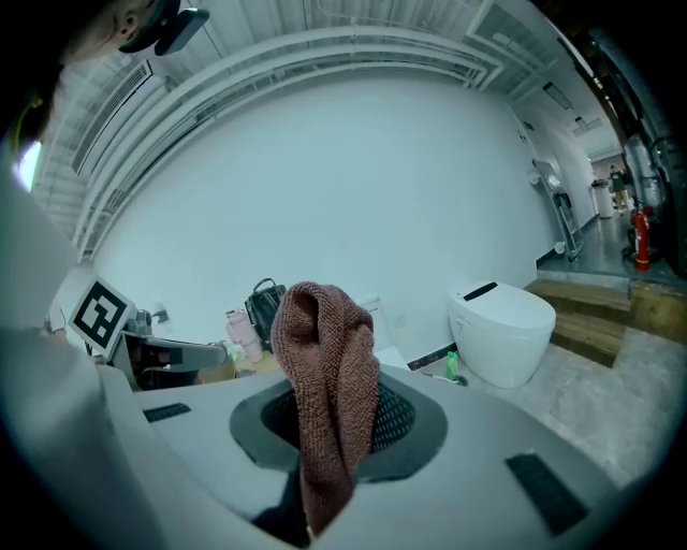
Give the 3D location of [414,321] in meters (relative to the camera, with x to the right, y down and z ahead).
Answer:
(0.494, 0.316, 1.042)

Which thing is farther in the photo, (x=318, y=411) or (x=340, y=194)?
(x=340, y=194)

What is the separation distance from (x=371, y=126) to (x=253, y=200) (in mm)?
1059

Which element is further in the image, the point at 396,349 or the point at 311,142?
the point at 311,142

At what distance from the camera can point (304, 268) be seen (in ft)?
3.377

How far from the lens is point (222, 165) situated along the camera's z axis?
971 mm

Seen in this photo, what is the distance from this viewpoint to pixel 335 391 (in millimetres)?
67

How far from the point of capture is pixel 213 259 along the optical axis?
1018mm

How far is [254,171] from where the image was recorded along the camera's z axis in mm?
985

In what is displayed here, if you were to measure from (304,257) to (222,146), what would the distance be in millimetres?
1241

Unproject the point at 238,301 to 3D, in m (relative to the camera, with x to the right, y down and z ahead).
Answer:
(-0.747, 0.181, 1.035)

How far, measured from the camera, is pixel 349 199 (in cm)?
101.2

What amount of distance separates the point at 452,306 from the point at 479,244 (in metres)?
0.570

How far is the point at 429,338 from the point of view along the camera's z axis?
3.446ft

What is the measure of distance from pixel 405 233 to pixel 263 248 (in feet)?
3.137

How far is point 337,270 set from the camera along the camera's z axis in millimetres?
1028

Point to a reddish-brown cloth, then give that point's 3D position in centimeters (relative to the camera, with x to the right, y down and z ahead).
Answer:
[321, 376], at (-1.0, 4.6, 6.6)

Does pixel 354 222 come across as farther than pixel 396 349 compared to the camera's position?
Yes
